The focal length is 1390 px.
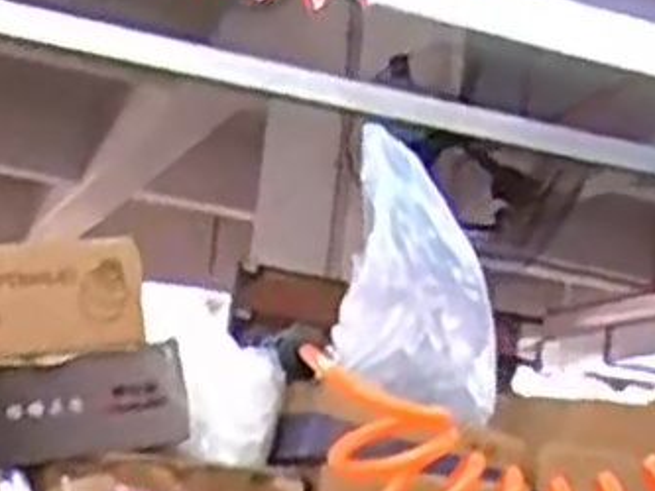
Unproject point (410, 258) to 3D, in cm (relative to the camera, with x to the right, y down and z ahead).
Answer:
(5.1, 0.8, 85.9)

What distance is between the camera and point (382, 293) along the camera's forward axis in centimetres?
85.1

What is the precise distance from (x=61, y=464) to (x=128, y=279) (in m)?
0.10

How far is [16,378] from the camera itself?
2.267 feet

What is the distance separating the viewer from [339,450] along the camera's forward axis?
672 millimetres

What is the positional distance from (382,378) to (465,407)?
57 millimetres

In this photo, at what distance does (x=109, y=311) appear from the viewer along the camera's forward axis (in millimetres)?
711

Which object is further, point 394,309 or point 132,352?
point 394,309

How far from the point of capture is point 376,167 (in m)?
0.91

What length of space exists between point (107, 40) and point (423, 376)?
46.6 centimetres

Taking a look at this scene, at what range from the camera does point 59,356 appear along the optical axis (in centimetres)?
69.9

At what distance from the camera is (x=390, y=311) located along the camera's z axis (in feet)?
2.78

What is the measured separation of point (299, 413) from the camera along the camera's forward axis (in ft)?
2.56

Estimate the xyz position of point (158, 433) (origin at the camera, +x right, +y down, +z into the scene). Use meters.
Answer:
(-0.088, 0.098, 0.729)

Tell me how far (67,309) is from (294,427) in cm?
15.5

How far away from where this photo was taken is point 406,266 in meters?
0.86

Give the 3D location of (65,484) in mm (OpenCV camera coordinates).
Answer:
(-133, 121, 712)

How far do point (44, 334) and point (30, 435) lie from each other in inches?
1.98

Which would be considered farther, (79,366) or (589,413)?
(589,413)

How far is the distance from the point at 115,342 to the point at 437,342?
0.765 ft

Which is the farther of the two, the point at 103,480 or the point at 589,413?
the point at 589,413
